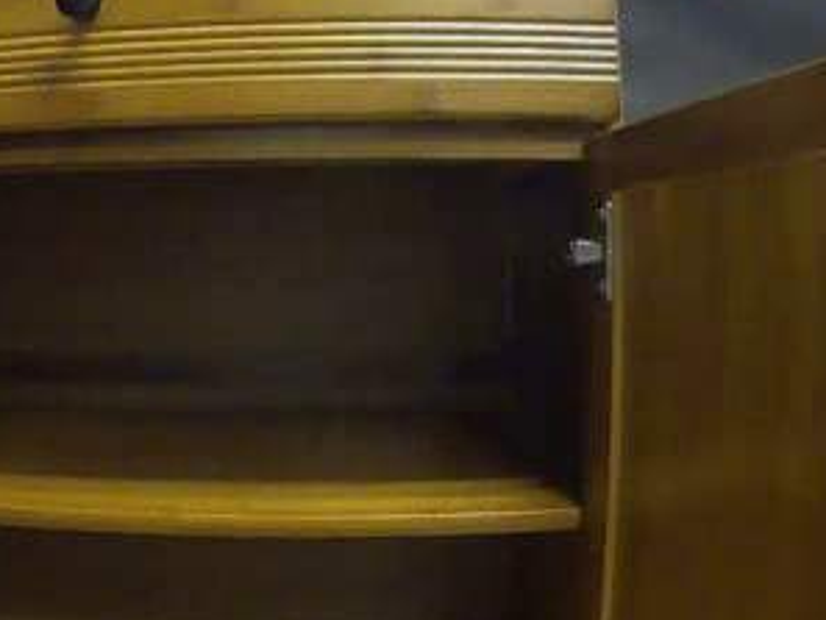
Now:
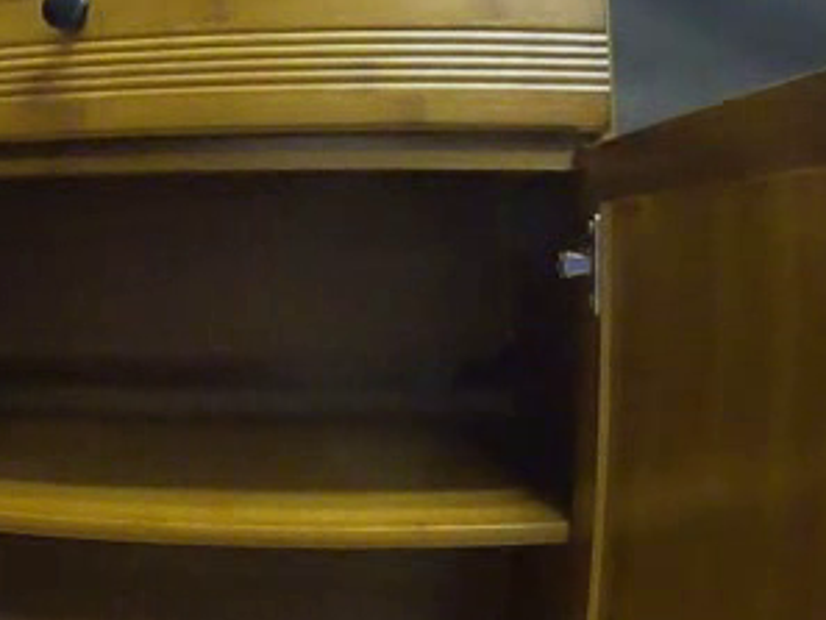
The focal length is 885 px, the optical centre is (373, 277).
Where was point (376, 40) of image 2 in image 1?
[387, 30]
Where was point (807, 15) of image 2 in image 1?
[797, 12]
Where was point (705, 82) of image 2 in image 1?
[710, 73]
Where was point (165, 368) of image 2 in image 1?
[165, 363]
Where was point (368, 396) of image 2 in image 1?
[368, 389]
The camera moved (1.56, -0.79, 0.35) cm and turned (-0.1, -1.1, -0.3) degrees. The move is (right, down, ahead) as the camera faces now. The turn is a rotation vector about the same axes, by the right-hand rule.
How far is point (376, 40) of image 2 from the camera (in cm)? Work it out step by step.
Match in image 1: (387, 30)
Lens distortion: too large to triangulate
Depth by eye: about 43.6 cm
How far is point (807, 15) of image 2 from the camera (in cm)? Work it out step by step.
Match in image 1: (797, 12)
Lens distortion: too large to triangulate
Depth by eye: about 101.9 cm
